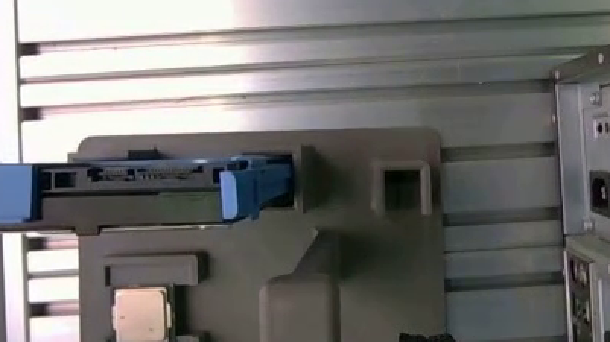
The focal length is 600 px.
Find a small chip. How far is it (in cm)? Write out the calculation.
Location: (140, 307)
Opposite edges: (113, 316), (171, 316)
Span in pixels = 171 - 113 = 58 px
Physical span ~ 3.3 cm
Distance from the camera = focal length * physical span / span in pixels = 600 * 3.3 / 58 = 34.1 cm
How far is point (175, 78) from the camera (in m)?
0.367
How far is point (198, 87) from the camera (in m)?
0.367
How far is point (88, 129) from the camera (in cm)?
36.5
